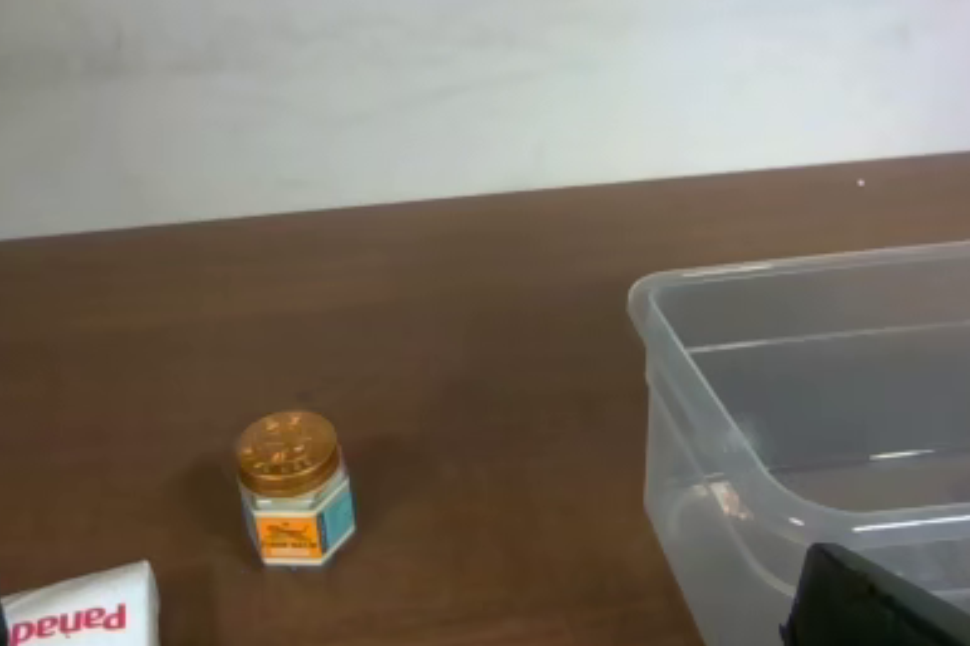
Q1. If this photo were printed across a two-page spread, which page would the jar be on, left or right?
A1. left

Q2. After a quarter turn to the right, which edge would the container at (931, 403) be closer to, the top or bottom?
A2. bottom

